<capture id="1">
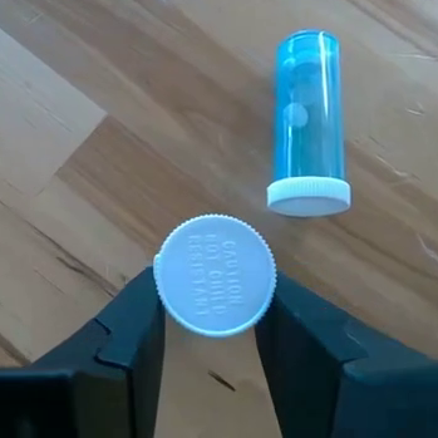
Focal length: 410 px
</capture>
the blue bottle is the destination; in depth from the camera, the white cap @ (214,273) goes farther
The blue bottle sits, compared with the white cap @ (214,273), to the right in the photo.
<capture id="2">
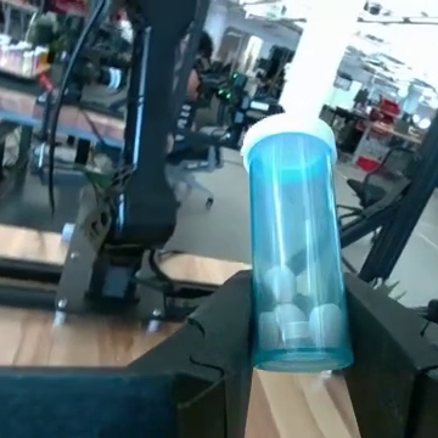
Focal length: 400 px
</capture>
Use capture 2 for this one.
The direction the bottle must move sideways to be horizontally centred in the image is left.
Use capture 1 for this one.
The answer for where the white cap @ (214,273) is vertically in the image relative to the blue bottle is down.
